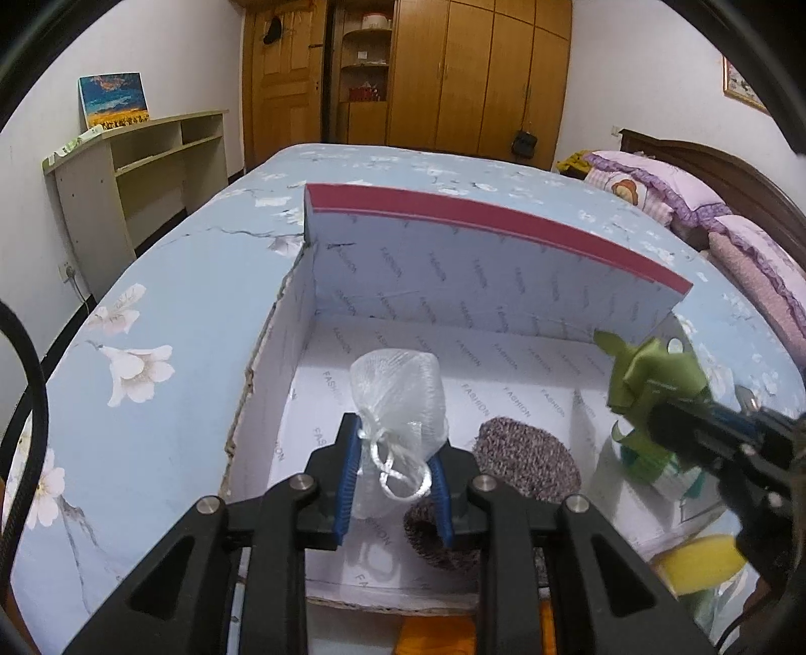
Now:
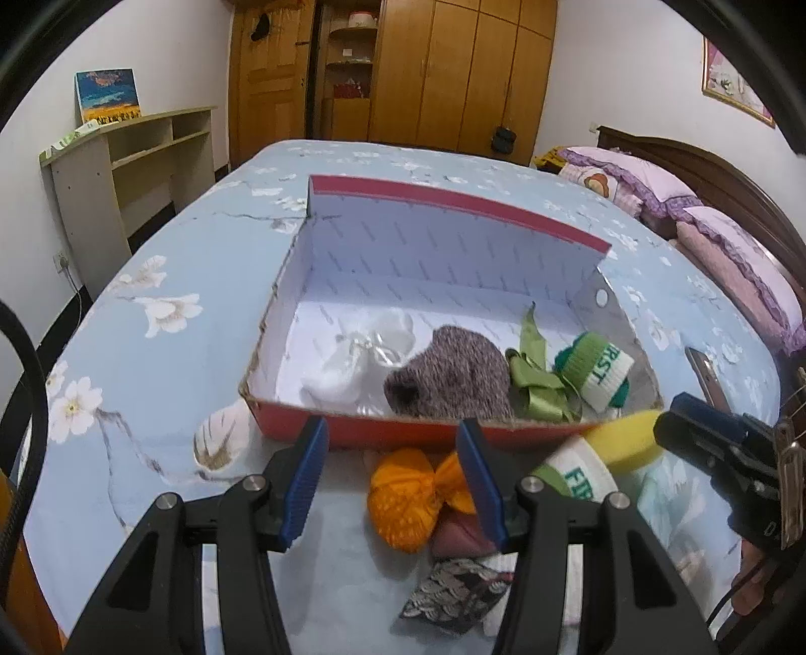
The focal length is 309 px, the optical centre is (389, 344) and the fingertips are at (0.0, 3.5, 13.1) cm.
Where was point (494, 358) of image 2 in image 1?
[564, 473]
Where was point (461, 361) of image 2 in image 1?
[519, 485]
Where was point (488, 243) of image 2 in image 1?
[552, 281]
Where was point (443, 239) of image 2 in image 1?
[491, 273]
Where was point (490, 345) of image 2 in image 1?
[560, 451]
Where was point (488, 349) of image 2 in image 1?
[557, 459]
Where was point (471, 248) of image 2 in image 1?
[528, 285]
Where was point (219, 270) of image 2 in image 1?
[201, 310]
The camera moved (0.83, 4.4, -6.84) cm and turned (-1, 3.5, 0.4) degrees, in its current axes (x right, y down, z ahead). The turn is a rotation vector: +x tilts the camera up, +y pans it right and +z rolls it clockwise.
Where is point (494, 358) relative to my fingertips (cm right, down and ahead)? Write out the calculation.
Match in image 1: (564, 473)
Lens distortion: too large to triangulate
Depth ≈ 18.5 cm
Right of the camera ≈ 6.6 cm
Down from the camera ≈ 0.9 cm
Offset = (right, down, depth) − fingertips = (6.6, 0.9, 18.5) − (0.0, 3.5, 13.1) = (6.6, -2.6, 5.4) cm
If I closed now, would that point be between the fingertips? no
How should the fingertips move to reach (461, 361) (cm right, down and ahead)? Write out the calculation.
Match in image 1: (519, 485)
Lens distortion: too large to triangulate
Depth ≈ 17.5 cm
Right of the camera = (x − centre x) × depth ÷ focal length = (461 − 389) × 17.5 ÷ 309 = 4.1 cm
Down from the camera = (y − centre y) × depth ÷ focal length = (361 − 344) × 17.5 ÷ 309 = 1.0 cm
Offset = (right, down, depth) − fingertips = (4.1, 1.0, 17.5) − (0.0, 3.5, 13.1) = (4.1, -2.5, 4.4) cm
If I closed now, would that point be between the fingertips? no
